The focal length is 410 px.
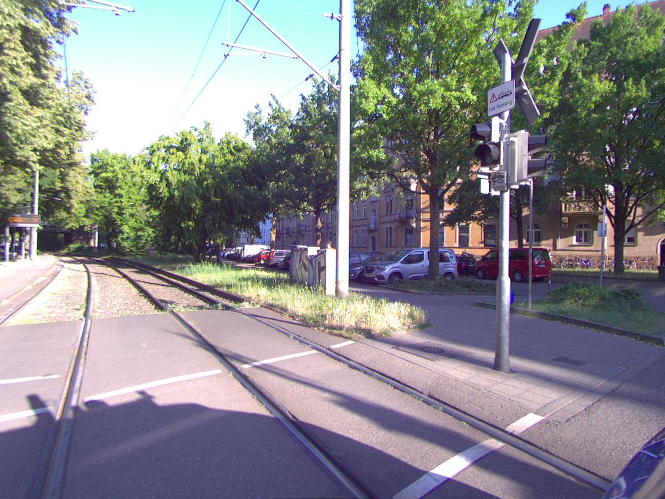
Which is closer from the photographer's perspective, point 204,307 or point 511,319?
point 511,319

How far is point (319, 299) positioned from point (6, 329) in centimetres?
590

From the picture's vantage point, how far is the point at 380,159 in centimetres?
1860

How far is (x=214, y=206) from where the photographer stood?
26.8 m

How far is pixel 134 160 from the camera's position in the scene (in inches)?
1029

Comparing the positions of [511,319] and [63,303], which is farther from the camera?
[63,303]

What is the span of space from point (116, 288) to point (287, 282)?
23.7 ft

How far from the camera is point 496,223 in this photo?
40218 millimetres

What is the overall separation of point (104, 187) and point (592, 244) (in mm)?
55994

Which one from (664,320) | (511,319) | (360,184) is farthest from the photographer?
(360,184)

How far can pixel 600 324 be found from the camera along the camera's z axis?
843 centimetres

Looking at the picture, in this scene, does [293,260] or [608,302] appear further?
[293,260]

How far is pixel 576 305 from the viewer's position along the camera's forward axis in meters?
10.3

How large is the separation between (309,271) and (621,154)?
23350mm

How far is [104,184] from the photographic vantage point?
48.4 meters

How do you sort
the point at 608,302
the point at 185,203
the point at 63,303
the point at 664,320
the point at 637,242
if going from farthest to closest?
the point at 637,242 → the point at 185,203 → the point at 63,303 → the point at 608,302 → the point at 664,320

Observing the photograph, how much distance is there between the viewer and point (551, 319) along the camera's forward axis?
9.06 meters

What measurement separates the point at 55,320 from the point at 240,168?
20.9 m

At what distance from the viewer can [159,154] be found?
26.0 metres

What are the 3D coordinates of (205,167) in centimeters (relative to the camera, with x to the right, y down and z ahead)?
(-881, -547, 2837)

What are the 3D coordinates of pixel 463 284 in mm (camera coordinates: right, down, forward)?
(4977, 1285, 15873)

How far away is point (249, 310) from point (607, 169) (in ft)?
78.7

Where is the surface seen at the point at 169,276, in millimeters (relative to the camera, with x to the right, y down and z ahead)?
(-8779, 1384, 21979)
